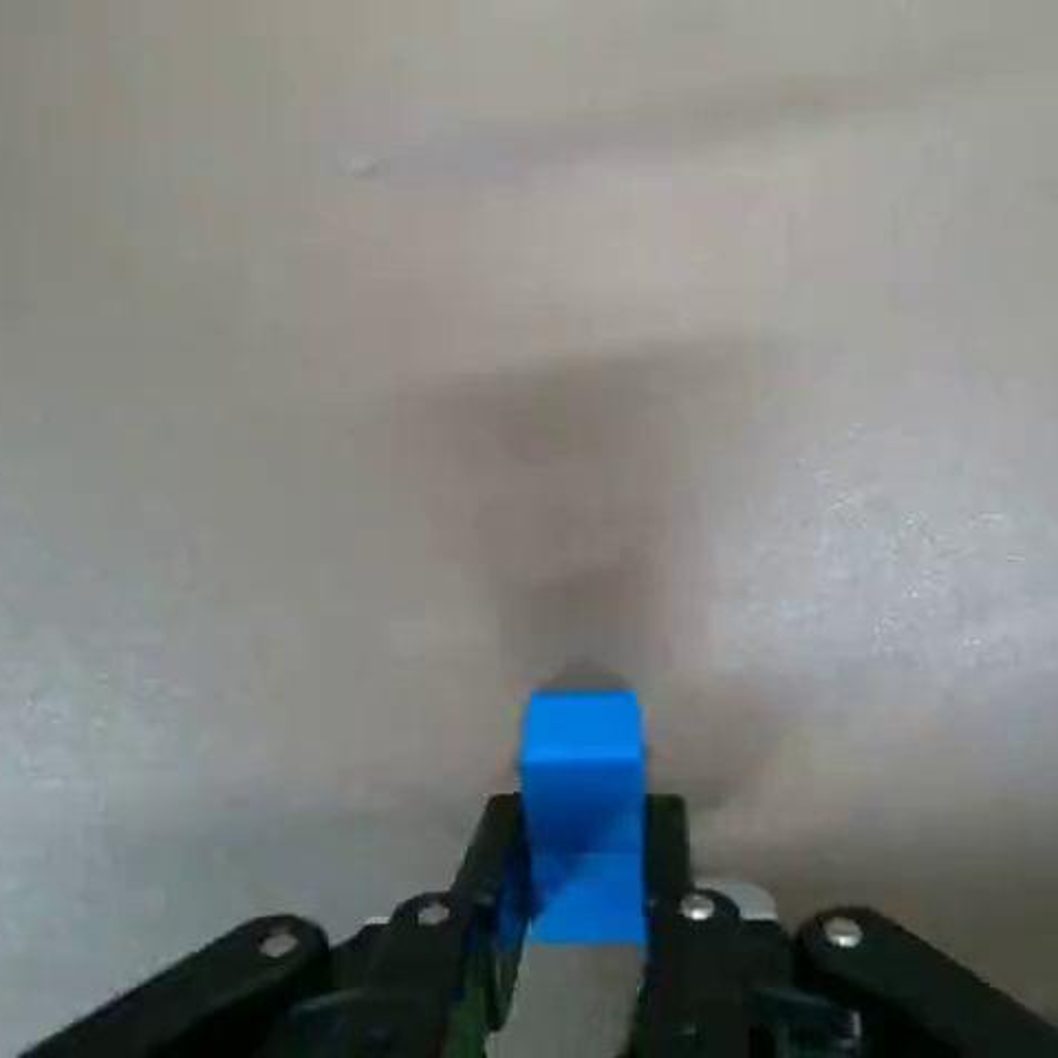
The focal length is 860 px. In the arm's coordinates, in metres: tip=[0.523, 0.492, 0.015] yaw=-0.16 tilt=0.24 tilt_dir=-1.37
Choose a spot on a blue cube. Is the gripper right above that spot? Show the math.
Blue cube: at (587, 805)
Where the gripper would land: (593, 831)
Offset right in the picture ≈ -0.001 m
Offset up in the picture ≈ 0.014 m
Picture right, in the arm's axes = (cos(yaw), sin(yaw)) = (cos(-0.16), sin(-0.16)) = (0.987, -0.159)
Picture up, in the arm's axes = (-sin(yaw), cos(yaw)) = (0.159, 0.987)
Move = offset right × picture right + offset up × picture up = -0.001 × (0.987, -0.159) + 0.014 × (0.159, 0.987) = (0.001, 0.014) m
Target = tip + move = (0.523, 0.492) + (0.001, 0.014) = (0.524, 0.506) m
Distance to move = √(0.001² + 0.014²) = 0.014 m
Lined up (within 0.02 m)? 0.014 < 0.02, so yes
